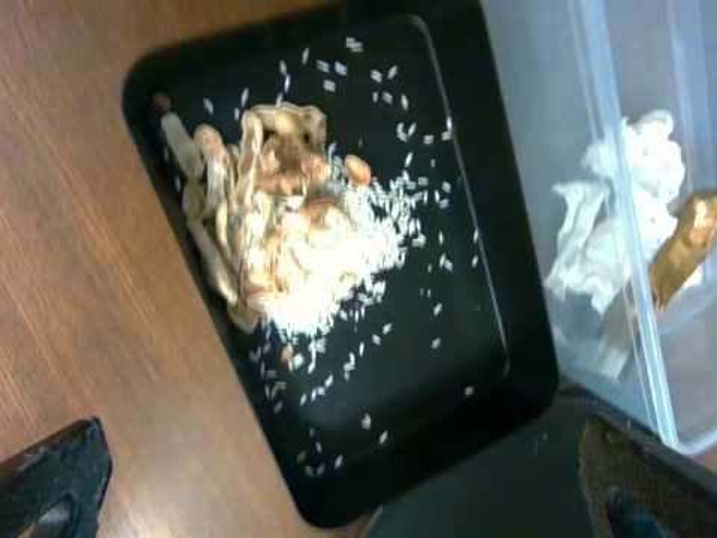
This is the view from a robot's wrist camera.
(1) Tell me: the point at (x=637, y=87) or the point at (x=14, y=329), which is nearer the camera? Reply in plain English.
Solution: The point at (x=14, y=329) is closest.
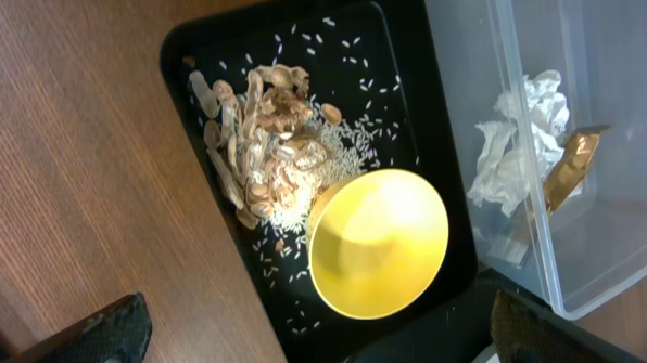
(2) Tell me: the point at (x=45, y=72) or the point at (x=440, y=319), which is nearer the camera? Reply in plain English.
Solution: The point at (x=45, y=72) is closest.
